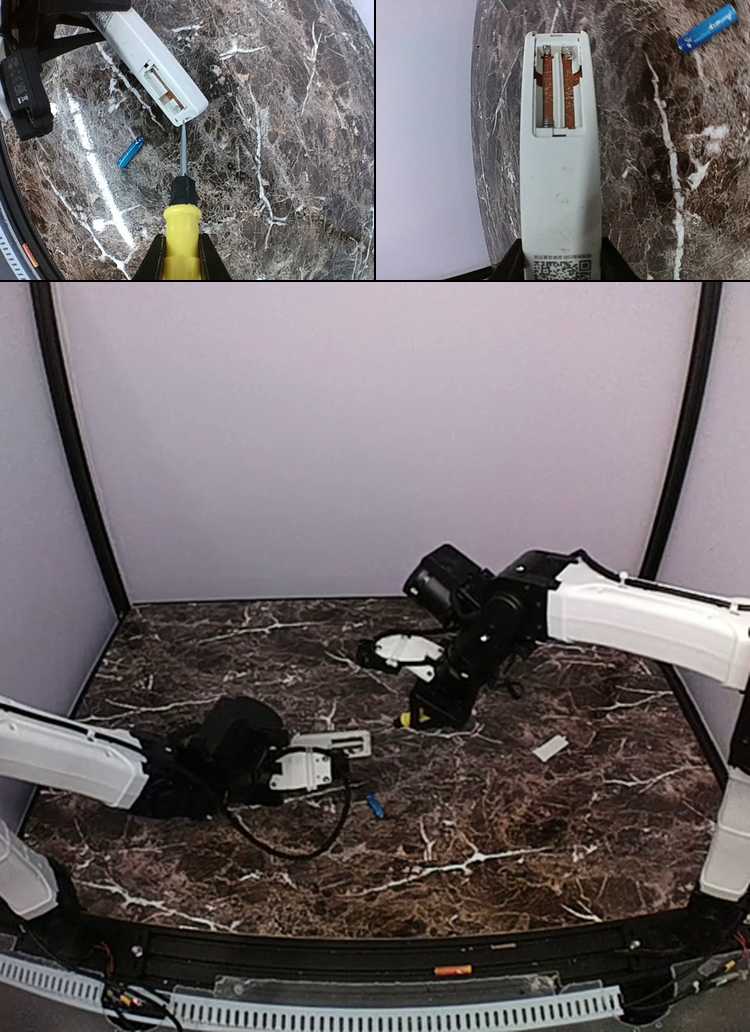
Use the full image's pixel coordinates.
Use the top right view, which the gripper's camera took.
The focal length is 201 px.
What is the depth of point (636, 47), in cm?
12.4
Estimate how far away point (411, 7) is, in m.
0.355
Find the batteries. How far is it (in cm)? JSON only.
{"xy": [707, 27], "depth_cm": 7.7}
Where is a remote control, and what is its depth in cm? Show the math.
Position in the image: (560, 192)
Endpoints: (520, 156), (599, 155)
Apparent size = sqrt((599 - 520)^2 + (156 - 155)^2) = 79 px
Actual size ≈ 3.4 cm
Depth = focal length * actual size / apparent size = 201 * 3.4 / 79 = 8.7 cm
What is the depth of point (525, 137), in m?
0.087
